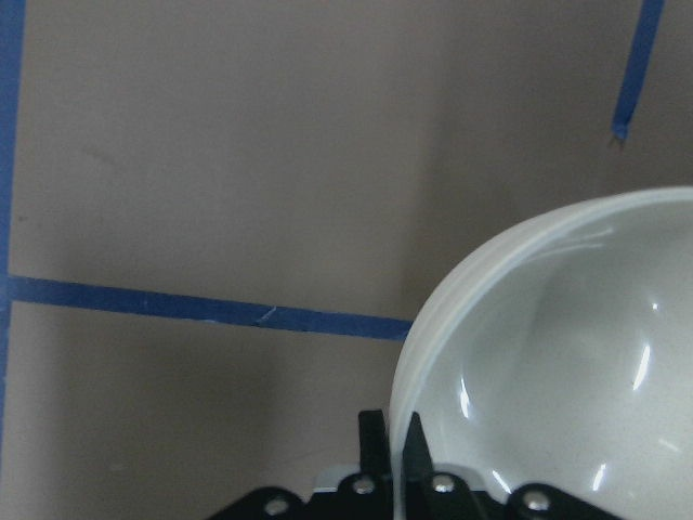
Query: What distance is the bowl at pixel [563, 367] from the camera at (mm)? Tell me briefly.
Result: About 224 mm from the camera.
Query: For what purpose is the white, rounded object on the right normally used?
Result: Holding or serving food
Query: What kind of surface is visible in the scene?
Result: It is a plain, brownish-grey flat surface marked with strips of blue tape.
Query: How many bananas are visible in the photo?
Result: None
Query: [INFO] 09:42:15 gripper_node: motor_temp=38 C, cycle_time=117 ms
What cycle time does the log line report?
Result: The reported cycle time is 117 ms.
